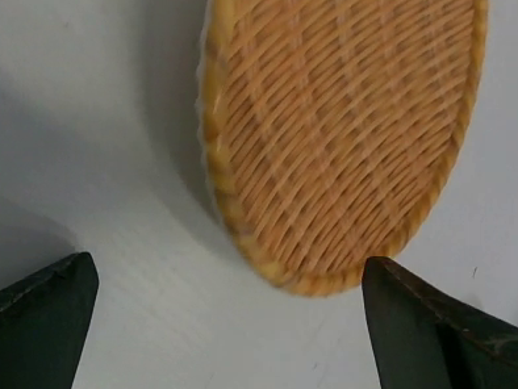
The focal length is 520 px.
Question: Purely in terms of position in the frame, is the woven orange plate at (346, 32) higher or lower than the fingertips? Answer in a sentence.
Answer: The woven orange plate at (346, 32) is higher in the frame.

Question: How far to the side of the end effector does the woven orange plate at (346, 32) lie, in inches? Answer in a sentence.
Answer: To be in line with the woven orange plate at (346, 32), the fingertips should slide 1.7 inches to the right.

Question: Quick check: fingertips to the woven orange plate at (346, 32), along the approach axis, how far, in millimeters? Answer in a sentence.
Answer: Only counting the approach direction, the woven orange plate at (346, 32) is forward of the fingertip plane by 89 millimeters.

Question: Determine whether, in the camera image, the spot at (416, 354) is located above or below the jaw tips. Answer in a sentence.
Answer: In the camera image, the spot at (416, 354) is below the jaw tips.

